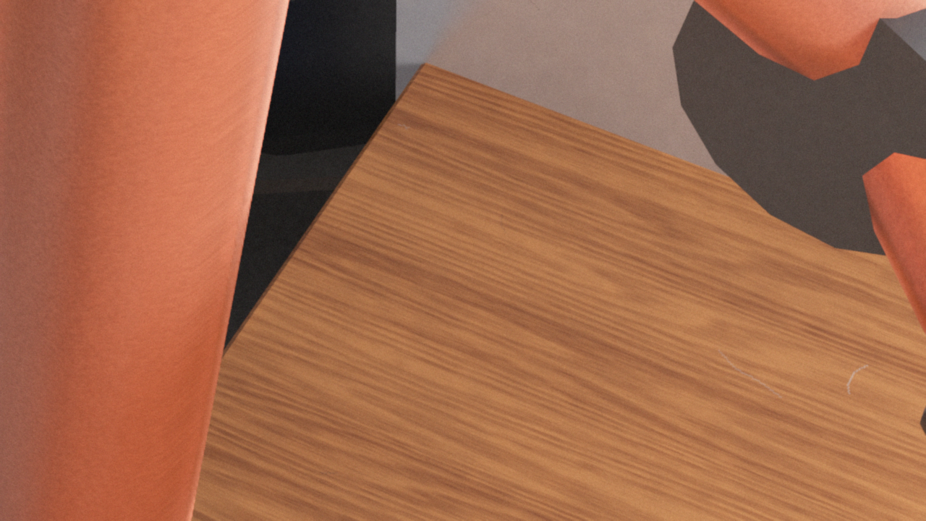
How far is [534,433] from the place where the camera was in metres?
0.870

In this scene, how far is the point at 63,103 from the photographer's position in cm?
45.3

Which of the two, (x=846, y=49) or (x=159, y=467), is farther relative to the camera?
(x=159, y=467)

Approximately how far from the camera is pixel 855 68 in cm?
48.9

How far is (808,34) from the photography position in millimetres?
478

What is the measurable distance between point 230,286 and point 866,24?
13.5cm

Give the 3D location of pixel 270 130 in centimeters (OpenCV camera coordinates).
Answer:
(-13.1, -8.8, 185.5)

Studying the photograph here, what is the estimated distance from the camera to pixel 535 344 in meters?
0.893

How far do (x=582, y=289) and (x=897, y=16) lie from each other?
434 millimetres

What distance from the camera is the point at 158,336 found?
0.515 meters

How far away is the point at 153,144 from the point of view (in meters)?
0.458

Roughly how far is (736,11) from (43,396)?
159 mm

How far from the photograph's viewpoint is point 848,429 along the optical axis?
0.874m

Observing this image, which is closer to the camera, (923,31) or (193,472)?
(923,31)

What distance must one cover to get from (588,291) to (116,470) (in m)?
0.371

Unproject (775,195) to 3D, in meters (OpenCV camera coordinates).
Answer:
(0.060, -0.013, 0.526)

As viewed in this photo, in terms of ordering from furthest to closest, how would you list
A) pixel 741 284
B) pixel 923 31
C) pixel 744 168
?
pixel 741 284 > pixel 744 168 > pixel 923 31

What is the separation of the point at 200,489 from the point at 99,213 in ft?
1.267

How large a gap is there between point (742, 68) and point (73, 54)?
0.133 m

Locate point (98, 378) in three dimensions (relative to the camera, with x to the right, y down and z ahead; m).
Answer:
(-0.070, 0.023, 0.523)

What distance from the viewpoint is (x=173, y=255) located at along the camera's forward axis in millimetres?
492

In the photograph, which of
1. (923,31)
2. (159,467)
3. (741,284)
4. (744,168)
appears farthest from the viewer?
(741,284)

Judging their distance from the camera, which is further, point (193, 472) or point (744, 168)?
point (193, 472)
